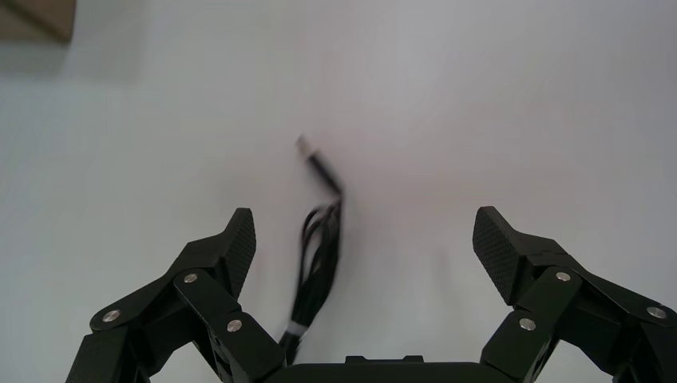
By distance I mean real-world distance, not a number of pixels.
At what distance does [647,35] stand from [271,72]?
8.67 inches

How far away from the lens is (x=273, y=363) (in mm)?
75

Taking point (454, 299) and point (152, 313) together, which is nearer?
point (152, 313)

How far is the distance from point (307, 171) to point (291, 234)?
0.124ft

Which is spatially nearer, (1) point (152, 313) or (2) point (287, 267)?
(1) point (152, 313)

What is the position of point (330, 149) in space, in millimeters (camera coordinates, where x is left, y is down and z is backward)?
(5, -27, -202)

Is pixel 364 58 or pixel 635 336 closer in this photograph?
pixel 635 336

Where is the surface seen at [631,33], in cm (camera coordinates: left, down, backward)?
(-17.0, -9.4, -20.1)

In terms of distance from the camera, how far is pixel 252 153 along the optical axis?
20.3 cm

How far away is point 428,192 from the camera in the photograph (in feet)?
0.654

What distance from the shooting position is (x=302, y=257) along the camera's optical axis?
199 mm

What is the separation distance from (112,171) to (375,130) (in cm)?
15.8

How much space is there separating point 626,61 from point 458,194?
125 millimetres

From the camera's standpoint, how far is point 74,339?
7.88 inches

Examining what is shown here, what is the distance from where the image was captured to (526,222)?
0.198 meters

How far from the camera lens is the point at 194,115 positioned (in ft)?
0.675

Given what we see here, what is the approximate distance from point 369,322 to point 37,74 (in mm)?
251

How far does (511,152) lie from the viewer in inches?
7.84

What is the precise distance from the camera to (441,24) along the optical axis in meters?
0.205

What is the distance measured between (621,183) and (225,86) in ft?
0.773

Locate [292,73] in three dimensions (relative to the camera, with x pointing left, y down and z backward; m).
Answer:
(0.028, -0.072, -0.205)
